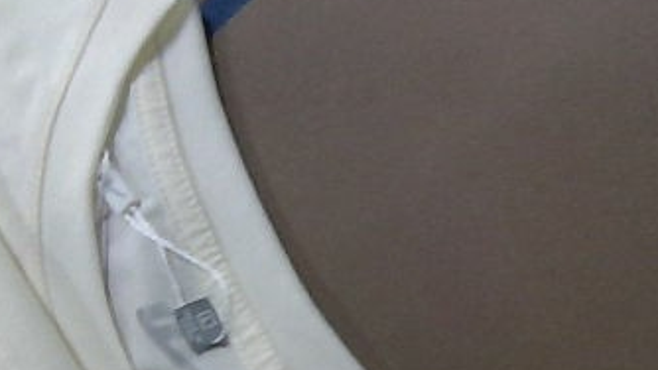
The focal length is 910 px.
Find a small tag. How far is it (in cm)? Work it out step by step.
Pixel: (199, 319)
Opposite edges: (189, 302), (212, 348)
Span in the image = √((212 - 189)² + (348 - 302)²) = 51 px
Real span ≈ 1.5 cm
Distance from the camera = focal length × real span / span in the image = 910 × 1.5 / 51 = 26.8 cm
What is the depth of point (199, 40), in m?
0.268
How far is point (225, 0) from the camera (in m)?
0.268
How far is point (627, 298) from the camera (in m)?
0.240
